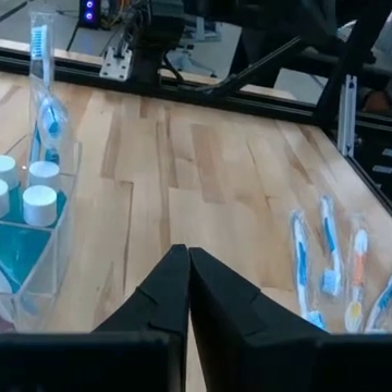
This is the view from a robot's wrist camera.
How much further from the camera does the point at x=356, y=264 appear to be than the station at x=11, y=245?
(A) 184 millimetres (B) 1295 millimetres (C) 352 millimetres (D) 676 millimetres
(A) 184 millimetres
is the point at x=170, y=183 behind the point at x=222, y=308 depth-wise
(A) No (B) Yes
(B) Yes
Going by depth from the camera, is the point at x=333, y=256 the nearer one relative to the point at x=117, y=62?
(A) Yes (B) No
(A) Yes
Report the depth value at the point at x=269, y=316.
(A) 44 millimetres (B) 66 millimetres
(B) 66 millimetres
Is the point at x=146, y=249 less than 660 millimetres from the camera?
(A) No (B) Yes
(B) Yes
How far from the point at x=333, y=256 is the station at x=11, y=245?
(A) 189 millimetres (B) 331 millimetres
(B) 331 millimetres
